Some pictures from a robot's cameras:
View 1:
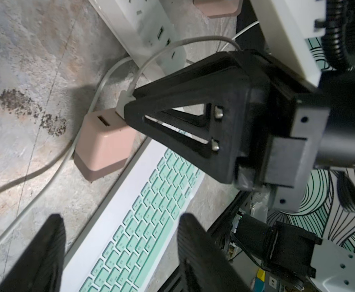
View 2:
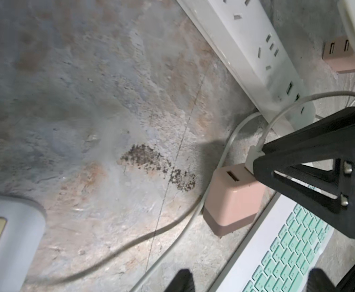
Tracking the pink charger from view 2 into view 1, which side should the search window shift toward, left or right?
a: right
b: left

b

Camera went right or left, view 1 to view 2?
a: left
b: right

a

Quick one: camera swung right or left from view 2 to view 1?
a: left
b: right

b

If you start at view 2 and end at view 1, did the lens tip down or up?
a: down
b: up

a

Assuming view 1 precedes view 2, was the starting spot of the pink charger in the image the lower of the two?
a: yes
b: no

b

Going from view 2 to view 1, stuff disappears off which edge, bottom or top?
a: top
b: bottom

a

